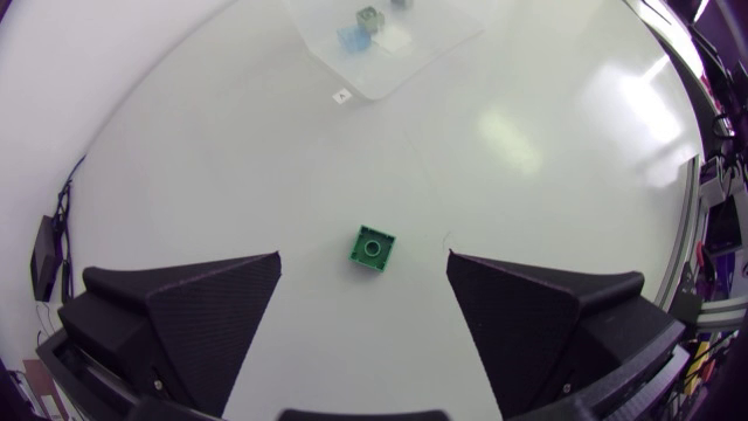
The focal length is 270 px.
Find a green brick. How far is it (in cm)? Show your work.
Pixel: (372, 247)
Endpoints: (355, 242), (389, 254)
Apparent size = √((389 - 355)² + (254 - 242)²) = 36 px
Physical size ≈ 3.1 cm
Depth = focal length · physical size / apparent size = 270 · 3.1 / 36 = 23.2 cm
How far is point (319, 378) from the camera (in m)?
0.205
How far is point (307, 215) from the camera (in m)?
0.252
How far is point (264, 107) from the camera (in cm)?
29.5
